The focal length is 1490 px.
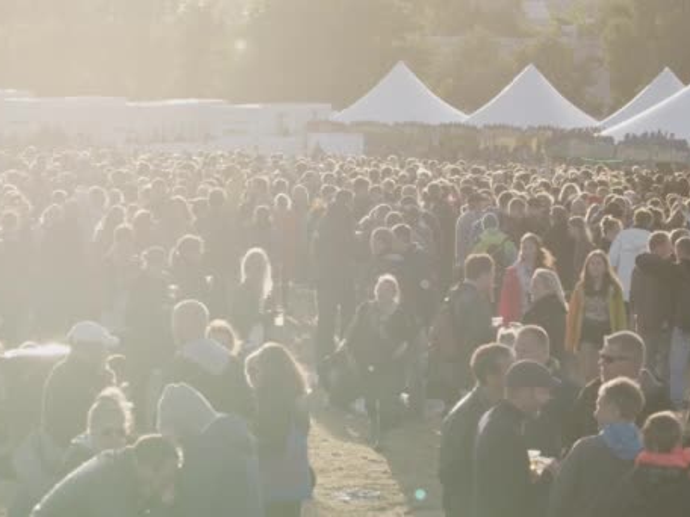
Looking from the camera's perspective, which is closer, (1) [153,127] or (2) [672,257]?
(2) [672,257]

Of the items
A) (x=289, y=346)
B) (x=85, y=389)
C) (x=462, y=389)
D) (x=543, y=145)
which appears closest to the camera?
(x=85, y=389)

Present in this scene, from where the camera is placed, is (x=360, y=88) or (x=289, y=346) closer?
(x=289, y=346)

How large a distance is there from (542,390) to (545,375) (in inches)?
3.4

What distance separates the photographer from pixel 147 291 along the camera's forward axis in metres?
11.5

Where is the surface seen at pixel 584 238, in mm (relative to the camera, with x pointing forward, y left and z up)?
(16298, -2613, 223)

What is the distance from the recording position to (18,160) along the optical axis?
28.4m

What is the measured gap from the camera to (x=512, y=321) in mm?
13685

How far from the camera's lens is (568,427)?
831 cm

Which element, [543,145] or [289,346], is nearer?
[289,346]

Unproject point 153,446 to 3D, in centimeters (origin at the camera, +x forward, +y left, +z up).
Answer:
(647, 83, -82)

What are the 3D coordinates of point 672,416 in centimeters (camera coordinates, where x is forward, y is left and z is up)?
(638, -140, -67)

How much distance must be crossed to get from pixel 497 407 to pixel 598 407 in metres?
0.55

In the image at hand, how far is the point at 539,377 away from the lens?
7.37 meters

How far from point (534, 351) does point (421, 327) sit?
5012 millimetres

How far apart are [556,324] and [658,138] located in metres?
17.6

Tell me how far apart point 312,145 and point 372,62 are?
33178 millimetres

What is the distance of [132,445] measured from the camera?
7101mm

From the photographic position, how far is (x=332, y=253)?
16.6m

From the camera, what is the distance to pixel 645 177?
25.2 metres

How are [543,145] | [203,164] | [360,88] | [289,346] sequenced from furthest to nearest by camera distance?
[360,88]
[543,145]
[203,164]
[289,346]

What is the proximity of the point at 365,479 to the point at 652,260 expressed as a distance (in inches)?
145

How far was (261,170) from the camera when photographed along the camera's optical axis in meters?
26.5
